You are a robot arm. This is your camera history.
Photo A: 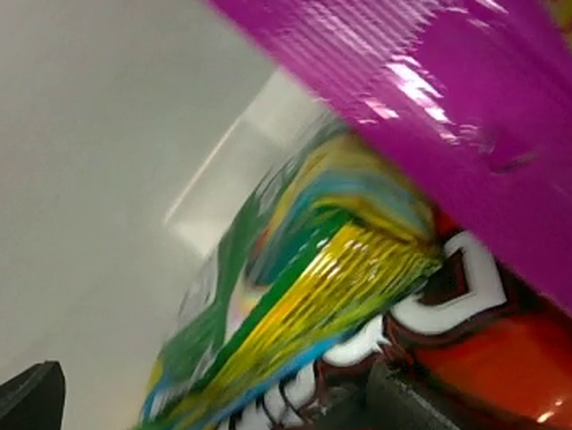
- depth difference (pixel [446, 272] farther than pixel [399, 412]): 1.4 in
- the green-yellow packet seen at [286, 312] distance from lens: 6.6 in
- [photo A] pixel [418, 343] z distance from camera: 6.1 in
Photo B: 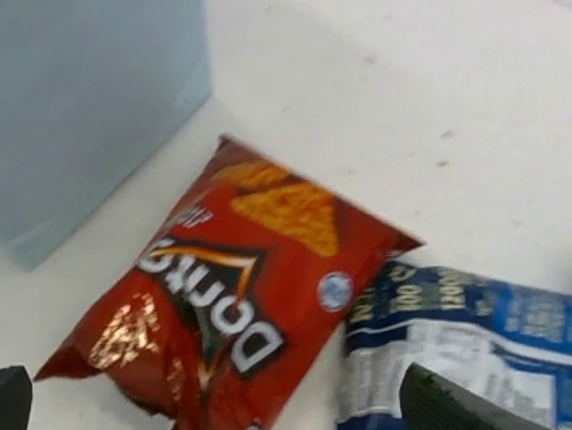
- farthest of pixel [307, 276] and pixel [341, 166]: pixel [341, 166]
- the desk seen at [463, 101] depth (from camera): 21.2 in
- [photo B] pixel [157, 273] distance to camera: 14.2 in
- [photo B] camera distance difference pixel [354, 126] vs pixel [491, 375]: 5.2 in
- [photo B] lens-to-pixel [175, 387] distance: 13.6 in
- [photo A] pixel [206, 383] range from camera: 7.1 in
